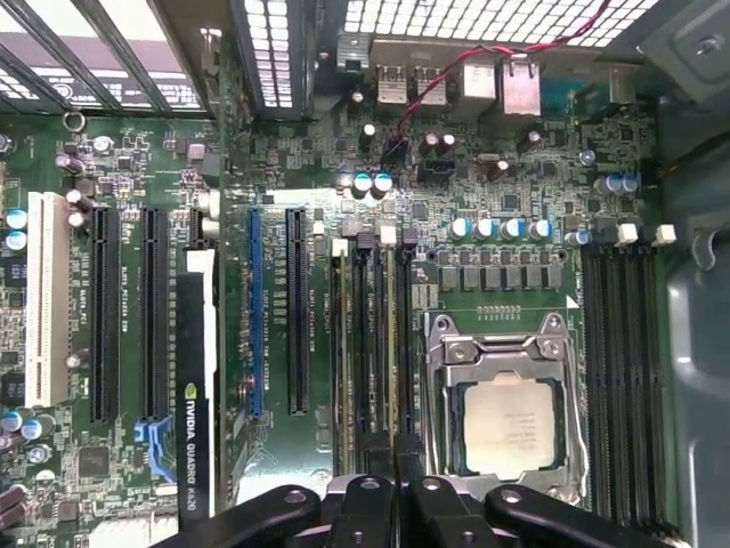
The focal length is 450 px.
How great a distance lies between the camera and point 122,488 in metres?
0.191

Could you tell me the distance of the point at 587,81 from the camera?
0.212 meters

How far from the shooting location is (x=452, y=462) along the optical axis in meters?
0.205

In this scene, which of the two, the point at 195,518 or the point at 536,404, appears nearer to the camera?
the point at 195,518

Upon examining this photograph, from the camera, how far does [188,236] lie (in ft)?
0.655

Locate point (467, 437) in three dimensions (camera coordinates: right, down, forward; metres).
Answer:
(0.047, 0.072, 0.205)

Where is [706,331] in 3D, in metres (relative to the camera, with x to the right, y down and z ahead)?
(0.163, 0.025, 0.213)

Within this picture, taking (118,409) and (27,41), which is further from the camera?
(118,409)

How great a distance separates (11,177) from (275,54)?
5.16 inches

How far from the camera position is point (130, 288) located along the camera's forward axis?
0.195 m

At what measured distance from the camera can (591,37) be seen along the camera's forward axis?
181 mm

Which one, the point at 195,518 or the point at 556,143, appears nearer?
the point at 195,518

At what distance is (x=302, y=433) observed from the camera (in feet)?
0.663

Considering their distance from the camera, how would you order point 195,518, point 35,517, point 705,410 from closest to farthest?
point 195,518 < point 35,517 < point 705,410

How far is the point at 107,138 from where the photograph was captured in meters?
0.198

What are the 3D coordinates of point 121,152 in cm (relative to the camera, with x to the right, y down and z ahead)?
(-10.8, -5.6, 19.9)

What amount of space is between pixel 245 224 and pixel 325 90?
0.076 m

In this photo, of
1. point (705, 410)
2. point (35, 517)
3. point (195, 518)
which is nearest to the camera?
point (195, 518)

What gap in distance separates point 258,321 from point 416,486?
0.358ft

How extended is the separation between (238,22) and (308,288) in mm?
108

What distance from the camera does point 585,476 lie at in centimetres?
21.3

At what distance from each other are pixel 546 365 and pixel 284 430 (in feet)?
0.412

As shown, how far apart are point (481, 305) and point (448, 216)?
1.79 inches
